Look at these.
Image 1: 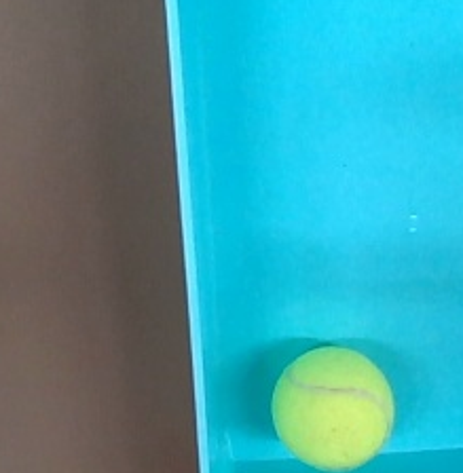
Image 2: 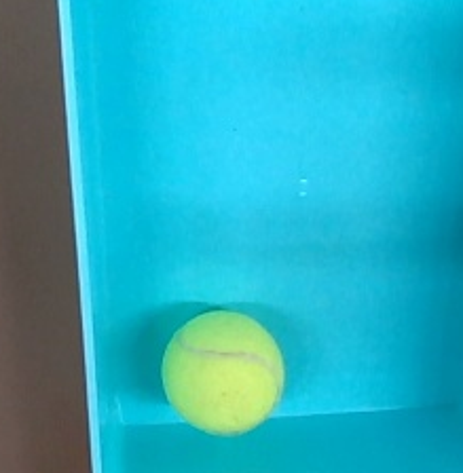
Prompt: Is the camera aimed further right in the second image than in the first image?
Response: yes

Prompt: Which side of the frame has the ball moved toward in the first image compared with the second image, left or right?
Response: right

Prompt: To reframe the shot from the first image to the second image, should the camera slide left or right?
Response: right

